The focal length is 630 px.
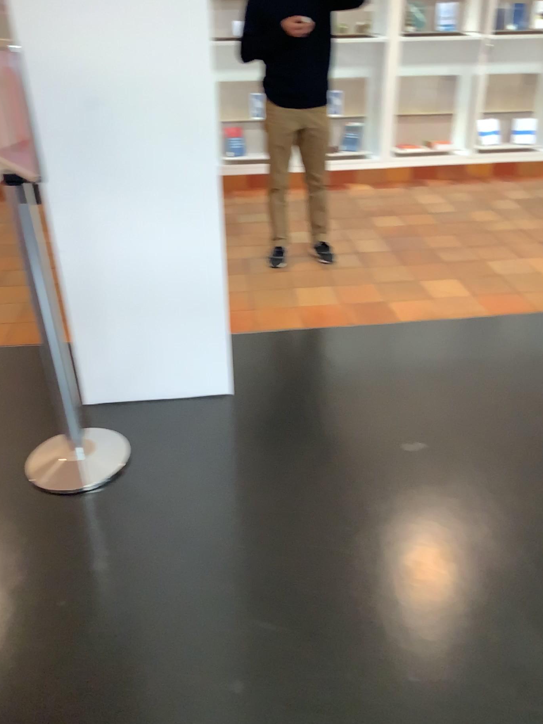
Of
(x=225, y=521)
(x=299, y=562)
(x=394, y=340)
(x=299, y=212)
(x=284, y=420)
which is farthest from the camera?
(x=299, y=212)

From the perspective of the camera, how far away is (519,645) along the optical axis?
1.62 meters

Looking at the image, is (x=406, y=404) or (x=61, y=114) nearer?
(x=61, y=114)

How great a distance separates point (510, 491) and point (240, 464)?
93 cm

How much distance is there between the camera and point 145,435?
2441 mm

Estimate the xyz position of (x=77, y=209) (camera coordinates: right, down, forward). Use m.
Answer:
(-0.68, -0.54, 2.21)

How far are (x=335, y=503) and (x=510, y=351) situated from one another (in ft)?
4.45

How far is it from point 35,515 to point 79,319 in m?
0.76

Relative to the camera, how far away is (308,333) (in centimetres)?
312

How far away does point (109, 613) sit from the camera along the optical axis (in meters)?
1.71

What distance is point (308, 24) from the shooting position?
3182mm

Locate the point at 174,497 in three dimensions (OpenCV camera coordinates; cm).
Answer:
(-32, 45, 211)

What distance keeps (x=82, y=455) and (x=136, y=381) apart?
44 centimetres

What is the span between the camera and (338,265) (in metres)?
3.90

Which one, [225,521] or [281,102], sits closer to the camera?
[225,521]

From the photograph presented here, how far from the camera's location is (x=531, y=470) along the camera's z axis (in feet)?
7.27

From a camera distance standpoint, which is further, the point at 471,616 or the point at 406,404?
the point at 406,404

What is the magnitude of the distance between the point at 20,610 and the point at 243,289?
225 centimetres

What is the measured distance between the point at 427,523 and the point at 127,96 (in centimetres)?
168

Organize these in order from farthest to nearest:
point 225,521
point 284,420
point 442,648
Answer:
point 284,420 → point 225,521 → point 442,648

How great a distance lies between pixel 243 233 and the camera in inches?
179

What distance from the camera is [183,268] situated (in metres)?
2.36

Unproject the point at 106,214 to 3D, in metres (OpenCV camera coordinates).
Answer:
(-0.59, -0.52, 2.23)
